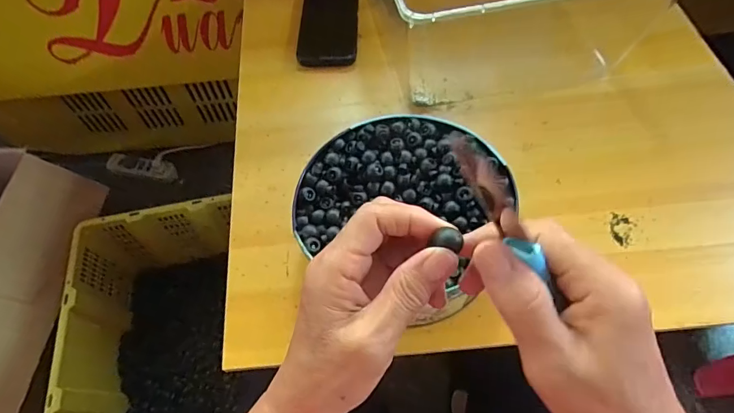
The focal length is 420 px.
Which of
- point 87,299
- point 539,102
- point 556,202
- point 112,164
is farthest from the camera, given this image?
point 112,164

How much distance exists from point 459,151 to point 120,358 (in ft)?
2.569

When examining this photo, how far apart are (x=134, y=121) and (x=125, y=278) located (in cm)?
40.7

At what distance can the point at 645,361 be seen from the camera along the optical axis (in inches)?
7.50

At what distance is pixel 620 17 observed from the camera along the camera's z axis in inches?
21.58

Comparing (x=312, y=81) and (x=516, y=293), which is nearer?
(x=516, y=293)

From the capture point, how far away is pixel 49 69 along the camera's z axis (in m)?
1.410

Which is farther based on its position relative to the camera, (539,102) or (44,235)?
(44,235)

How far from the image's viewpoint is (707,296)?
408 mm

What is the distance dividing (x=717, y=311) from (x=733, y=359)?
1.824ft

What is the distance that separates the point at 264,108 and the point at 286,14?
0.575ft

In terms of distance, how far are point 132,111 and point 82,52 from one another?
239 mm

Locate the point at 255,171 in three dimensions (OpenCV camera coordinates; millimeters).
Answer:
(-128, -40, 468)

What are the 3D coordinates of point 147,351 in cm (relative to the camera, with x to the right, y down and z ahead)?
(-45.7, 30.0, 83.9)

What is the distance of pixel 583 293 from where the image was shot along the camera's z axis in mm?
199

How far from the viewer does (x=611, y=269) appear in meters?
0.199

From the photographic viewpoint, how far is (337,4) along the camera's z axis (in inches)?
23.51

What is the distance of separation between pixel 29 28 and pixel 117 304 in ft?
3.525

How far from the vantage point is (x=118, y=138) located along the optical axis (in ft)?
3.567

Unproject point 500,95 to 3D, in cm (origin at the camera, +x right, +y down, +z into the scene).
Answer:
(16.0, -13.3, 51.9)

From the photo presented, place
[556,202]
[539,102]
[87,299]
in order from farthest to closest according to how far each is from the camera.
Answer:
[87,299] → [539,102] → [556,202]

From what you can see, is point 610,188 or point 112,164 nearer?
point 610,188

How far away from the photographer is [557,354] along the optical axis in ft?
0.631
